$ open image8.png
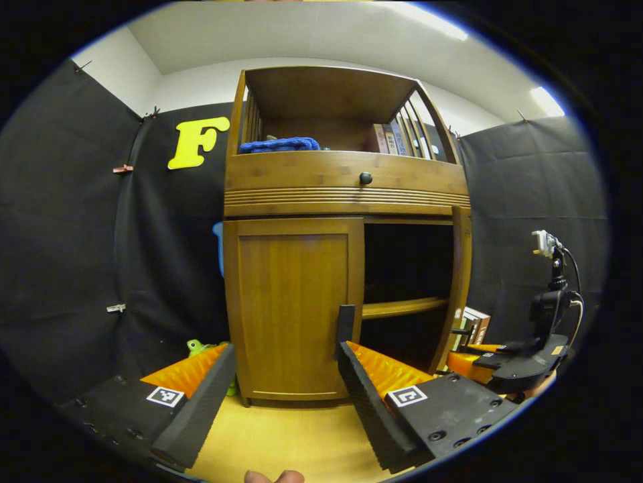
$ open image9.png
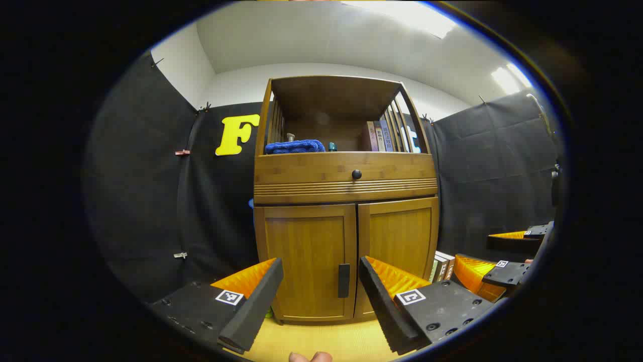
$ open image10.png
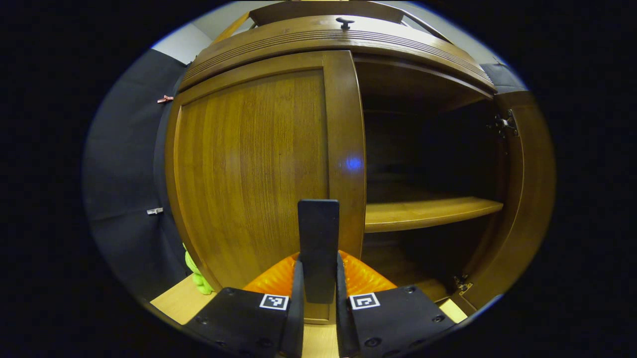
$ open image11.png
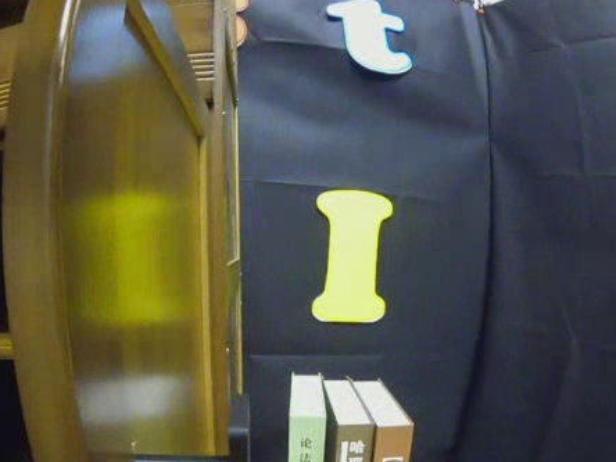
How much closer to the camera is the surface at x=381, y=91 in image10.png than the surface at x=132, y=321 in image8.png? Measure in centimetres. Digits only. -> 36.9
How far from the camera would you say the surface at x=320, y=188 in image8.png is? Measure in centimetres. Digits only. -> 40.1
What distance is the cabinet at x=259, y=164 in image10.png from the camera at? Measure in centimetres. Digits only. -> 14.4
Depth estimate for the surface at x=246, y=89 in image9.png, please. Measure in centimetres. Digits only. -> 100.1
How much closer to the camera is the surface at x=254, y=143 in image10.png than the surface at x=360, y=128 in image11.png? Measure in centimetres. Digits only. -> 84.6
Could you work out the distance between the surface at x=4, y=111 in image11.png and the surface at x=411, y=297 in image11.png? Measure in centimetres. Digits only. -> 88.8
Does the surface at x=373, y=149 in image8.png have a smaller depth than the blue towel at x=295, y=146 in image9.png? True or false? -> false
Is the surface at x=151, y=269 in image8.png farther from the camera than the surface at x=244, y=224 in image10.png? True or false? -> true
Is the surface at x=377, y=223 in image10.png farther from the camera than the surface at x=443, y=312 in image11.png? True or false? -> false
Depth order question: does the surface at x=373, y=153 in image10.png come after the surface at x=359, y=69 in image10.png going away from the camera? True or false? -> true
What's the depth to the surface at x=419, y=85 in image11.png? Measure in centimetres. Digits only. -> 103.1
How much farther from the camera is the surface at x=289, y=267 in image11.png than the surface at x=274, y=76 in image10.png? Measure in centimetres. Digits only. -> 81.2
